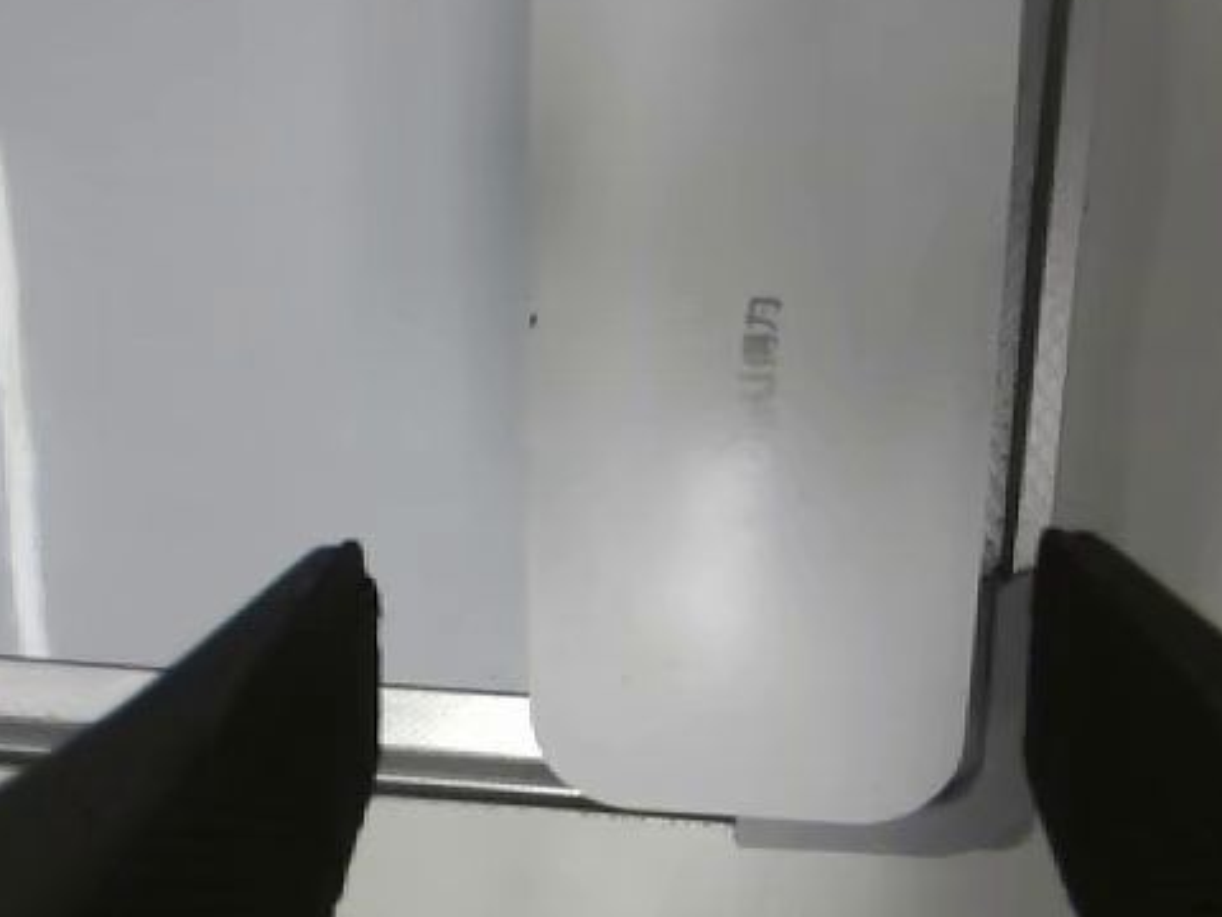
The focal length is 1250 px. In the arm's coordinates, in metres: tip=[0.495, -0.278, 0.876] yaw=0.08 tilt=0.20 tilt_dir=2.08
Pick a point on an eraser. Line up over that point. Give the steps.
Eraser: pixel (767, 309)
Where the gripper would land: (722, 449)
Offset right in the image ≈ 0.006 m
Offset up in the image ≈ 0.020 m
Image right, in the arm's axes = (cos(yaw), sin(yaw)) = (cos(0.08), sin(0.08)) = (0.997, 0.080)
Image up, in the arm's axes = (-sin(yaw), cos(yaw)) = (-0.080, 0.997)
Move = offset right × image right + offset up × image up = 0.006 × (0.997, 0.080) + 0.020 × (-0.080, 0.997) = (0.004, 0.020) m
Goal = tip + move = (0.495, -0.278) + (0.004, 0.020) = (0.499, -0.258) m
Length of the move = √(0.004² + 0.020²) = 0.02040 m
Lined up before moving (within 0.02 m)? 0.02040 ≥ 0.02, so no
